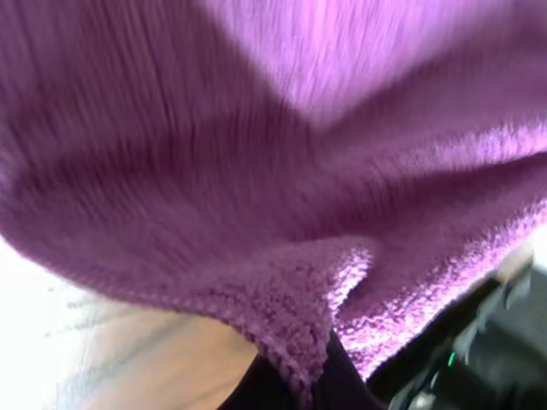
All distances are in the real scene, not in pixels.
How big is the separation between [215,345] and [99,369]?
56 millimetres

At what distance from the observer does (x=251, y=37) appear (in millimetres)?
120

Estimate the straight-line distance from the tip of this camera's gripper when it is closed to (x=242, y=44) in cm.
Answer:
9.0

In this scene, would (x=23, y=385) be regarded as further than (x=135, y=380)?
No

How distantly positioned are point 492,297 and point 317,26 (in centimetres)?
49.7

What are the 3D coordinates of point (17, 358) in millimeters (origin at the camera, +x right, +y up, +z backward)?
(-84, -50, -126)

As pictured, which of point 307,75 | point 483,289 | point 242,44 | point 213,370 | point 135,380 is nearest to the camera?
point 242,44

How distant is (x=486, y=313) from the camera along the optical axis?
47.3 centimetres

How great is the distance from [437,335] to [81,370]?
0.375 meters

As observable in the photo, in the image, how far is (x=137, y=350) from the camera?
157 mm

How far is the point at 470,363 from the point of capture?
1.269 feet

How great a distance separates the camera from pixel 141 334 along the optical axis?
0.155m

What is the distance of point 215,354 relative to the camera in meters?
0.192

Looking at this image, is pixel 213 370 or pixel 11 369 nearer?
pixel 11 369

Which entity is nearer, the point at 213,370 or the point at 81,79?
the point at 81,79

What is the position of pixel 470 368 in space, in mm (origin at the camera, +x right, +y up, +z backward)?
(213, -177, -384)

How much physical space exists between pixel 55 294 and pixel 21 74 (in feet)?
0.233

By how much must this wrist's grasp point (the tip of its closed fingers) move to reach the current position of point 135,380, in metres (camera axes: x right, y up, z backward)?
(-0.066, -0.043, -0.069)

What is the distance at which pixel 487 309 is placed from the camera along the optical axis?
1.565ft

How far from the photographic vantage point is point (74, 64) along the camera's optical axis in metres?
0.092

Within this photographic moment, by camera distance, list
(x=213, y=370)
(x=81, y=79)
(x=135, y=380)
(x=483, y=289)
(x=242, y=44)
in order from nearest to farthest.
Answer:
(x=81, y=79) < (x=242, y=44) < (x=135, y=380) < (x=213, y=370) < (x=483, y=289)

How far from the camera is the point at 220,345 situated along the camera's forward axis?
0.191m

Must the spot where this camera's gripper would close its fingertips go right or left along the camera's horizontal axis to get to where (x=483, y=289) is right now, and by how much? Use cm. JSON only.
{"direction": "right", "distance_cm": 28.8}

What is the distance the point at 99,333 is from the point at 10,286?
38mm

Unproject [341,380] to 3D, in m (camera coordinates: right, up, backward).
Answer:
(0.011, -0.030, -0.061)

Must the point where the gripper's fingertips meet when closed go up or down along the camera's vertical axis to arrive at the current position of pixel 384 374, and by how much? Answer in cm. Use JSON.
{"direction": "down", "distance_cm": 13.6}
